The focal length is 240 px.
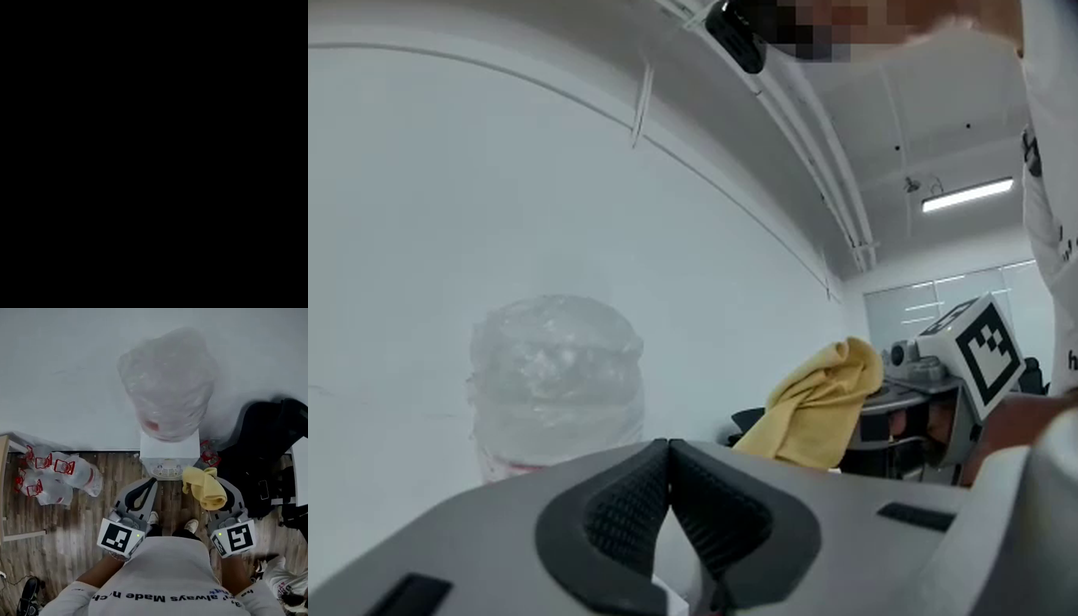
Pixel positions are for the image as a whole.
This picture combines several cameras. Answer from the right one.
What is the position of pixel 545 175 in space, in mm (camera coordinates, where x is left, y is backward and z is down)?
(363, -493, -349)

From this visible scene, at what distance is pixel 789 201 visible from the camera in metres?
2.050

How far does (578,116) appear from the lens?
0.592 meters

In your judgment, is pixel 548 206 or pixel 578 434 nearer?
pixel 578 434

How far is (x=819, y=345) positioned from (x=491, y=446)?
214.6 centimetres

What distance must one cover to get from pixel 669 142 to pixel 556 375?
3.371 feet

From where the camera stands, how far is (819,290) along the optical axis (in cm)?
217.2

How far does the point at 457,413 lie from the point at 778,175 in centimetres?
247.6

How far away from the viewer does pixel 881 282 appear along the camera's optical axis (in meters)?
3.190

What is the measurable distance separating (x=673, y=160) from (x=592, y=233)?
21.97 inches

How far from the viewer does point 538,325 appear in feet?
0.734

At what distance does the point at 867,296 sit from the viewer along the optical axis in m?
3.353

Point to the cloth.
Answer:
[821,397]

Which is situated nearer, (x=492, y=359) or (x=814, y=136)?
(x=492, y=359)

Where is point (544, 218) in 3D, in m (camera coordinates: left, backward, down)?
(0.345, -0.478, -0.218)

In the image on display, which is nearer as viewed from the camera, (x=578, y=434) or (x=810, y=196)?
(x=578, y=434)

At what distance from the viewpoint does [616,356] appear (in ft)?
0.909

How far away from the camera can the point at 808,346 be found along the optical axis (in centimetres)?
165.4

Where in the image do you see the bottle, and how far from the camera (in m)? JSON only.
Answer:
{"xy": [553, 384], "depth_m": 0.211}
